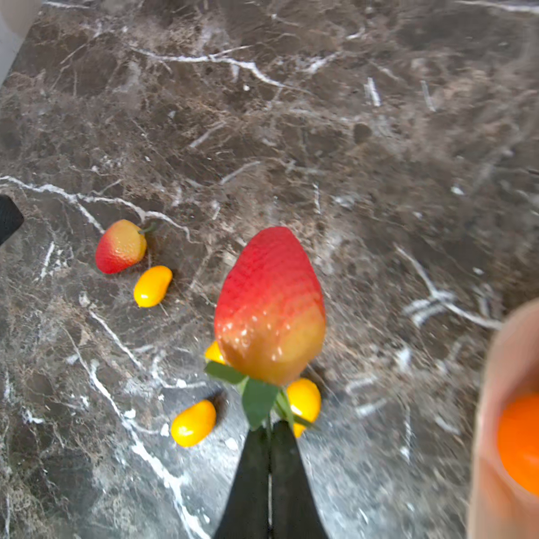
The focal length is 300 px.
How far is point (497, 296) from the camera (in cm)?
20.6
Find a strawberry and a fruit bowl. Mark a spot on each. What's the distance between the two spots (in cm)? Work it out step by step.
Strawberry: at (269, 315), depth ~ 8.9 cm
Fruit bowl: at (527, 369), depth ~ 16.1 cm
Difference across the image ~ 14.3 cm
Depth difference = 16.1 - 8.9 = 7.2 cm
Distance = sqrt(difference across the image**2 + depth difference**2) = sqrt(14.3**2 + 7.2**2) = 16.0 cm
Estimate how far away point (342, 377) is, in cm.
22.7
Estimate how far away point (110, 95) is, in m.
0.347
